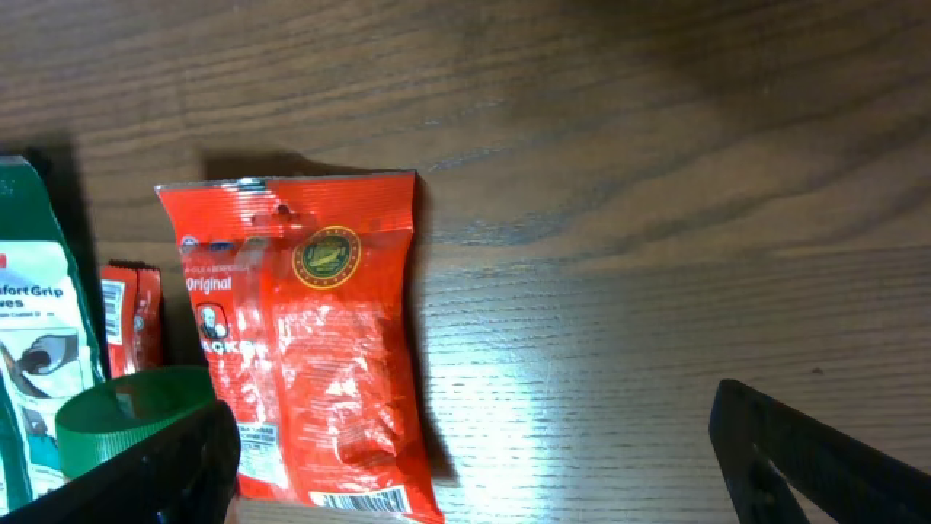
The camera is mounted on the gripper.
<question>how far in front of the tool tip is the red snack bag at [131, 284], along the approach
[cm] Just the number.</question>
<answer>14.0</answer>
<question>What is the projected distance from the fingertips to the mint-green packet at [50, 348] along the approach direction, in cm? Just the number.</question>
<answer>13.4</answer>
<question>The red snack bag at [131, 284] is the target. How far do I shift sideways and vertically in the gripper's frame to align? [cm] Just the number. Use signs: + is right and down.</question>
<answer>-17.0, 4.0</answer>
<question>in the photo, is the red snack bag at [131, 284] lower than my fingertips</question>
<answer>no</answer>
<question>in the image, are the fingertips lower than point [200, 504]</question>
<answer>no</answer>
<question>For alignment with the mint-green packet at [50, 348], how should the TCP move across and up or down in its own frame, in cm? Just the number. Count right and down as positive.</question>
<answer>-22.1, 7.6</answer>
